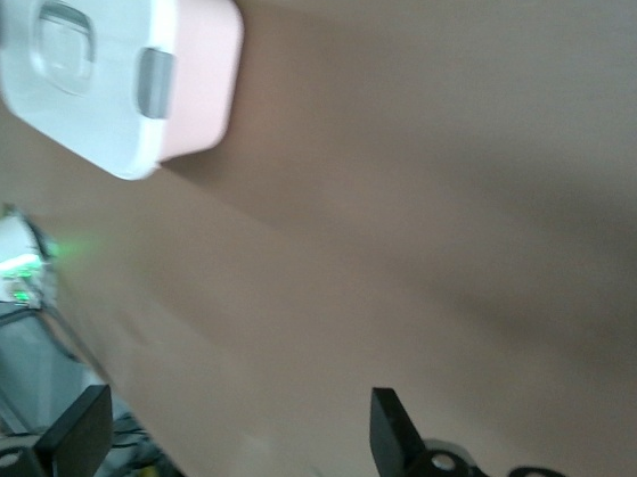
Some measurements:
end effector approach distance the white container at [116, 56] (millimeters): 323
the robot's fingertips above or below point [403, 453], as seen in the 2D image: above
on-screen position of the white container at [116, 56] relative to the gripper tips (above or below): above
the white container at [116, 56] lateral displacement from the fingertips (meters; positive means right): -0.15
